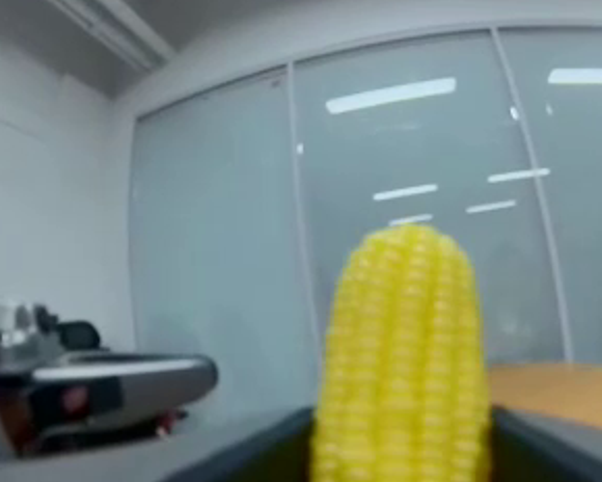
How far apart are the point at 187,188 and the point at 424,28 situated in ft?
4.92

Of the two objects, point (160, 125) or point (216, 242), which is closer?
point (216, 242)

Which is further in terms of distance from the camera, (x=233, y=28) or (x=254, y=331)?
(x=233, y=28)

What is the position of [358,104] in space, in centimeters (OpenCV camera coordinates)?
(25.0, -66.4, 145.1)

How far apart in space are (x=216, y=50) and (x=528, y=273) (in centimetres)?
210.8

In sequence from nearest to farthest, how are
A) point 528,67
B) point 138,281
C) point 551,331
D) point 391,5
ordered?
point 551,331 → point 528,67 → point 391,5 → point 138,281

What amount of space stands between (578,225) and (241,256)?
1.56 metres

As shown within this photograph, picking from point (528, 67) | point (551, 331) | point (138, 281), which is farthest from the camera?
point (138, 281)

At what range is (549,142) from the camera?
1079 millimetres

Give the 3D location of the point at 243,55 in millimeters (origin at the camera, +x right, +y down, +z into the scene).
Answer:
(-375, -1067, 1750)

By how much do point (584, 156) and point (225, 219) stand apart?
5.748ft

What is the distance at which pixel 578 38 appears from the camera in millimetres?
1069

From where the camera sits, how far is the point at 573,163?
102.3 cm

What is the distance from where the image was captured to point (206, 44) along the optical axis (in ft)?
6.17

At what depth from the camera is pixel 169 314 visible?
1684mm

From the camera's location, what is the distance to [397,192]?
4.322ft

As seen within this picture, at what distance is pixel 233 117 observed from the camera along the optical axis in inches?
67.04

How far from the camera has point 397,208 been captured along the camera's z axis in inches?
51.47

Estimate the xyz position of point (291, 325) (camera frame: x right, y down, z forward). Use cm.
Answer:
(-5.1, 37.8, 141.7)

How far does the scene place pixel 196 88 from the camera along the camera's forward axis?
1826mm

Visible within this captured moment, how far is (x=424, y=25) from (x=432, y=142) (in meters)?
0.70

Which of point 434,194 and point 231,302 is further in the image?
point 231,302

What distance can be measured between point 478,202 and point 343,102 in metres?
0.81
